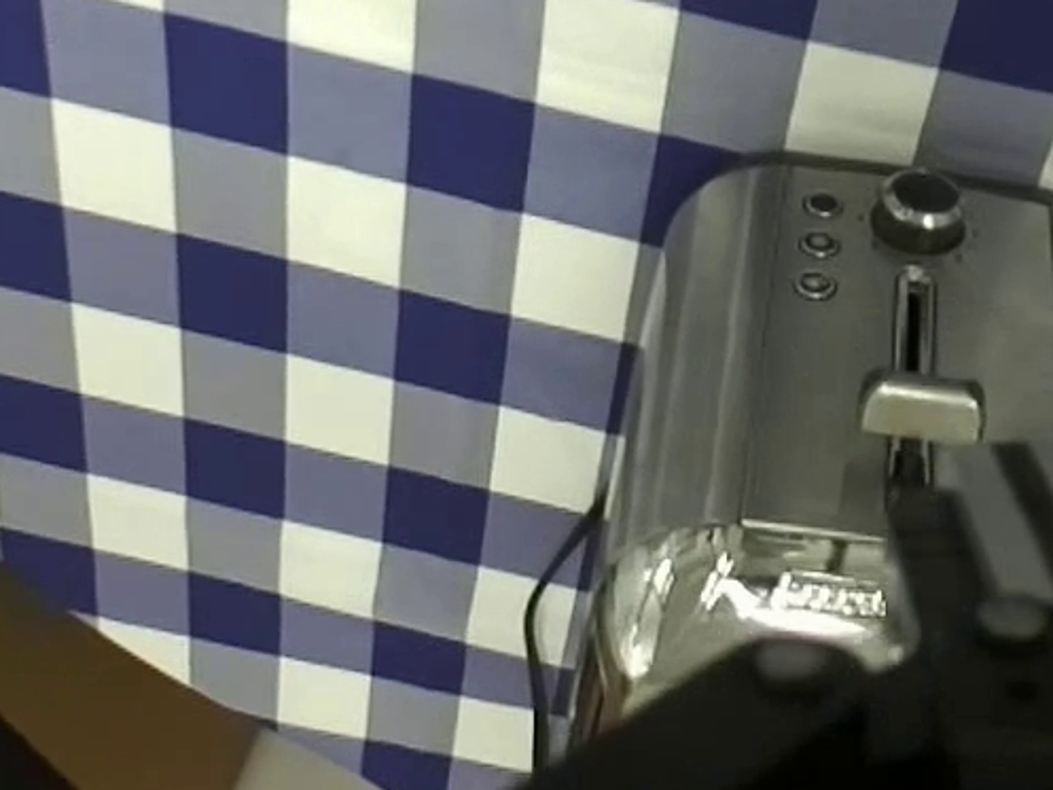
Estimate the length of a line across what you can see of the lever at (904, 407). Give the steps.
True size ≈ 2.9 cm
Endpoints: (860, 402), (984, 418)
Size in pixels = sqrt((984 - 860)^2 + (418 - 402)^2) = 125 px
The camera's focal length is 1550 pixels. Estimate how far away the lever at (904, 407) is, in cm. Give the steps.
Depth = focal length * true size / size in pixels = 1550 * 2.9 / 125 = 36.0 cm
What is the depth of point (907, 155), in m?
0.489
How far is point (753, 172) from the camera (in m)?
0.470
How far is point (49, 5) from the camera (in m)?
0.496
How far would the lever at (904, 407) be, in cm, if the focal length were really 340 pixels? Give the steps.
Depth = focal length * true size / size in pixels = 340 * 2.9 / 125 = 7.9 cm
